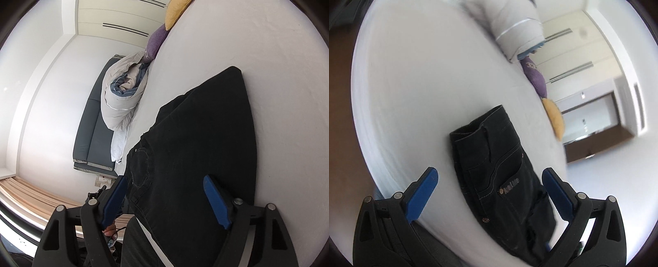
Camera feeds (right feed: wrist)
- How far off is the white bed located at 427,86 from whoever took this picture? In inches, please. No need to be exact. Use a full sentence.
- The estimated depth of the white bed located at 427,86 from the camera is 6 in.
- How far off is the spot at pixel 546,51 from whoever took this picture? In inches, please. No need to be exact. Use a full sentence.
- The estimated depth of the spot at pixel 546,51 from the camera is 64 in.
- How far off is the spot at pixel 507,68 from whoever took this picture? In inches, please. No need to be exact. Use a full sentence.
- The estimated depth of the spot at pixel 507,68 from the camera is 20 in.
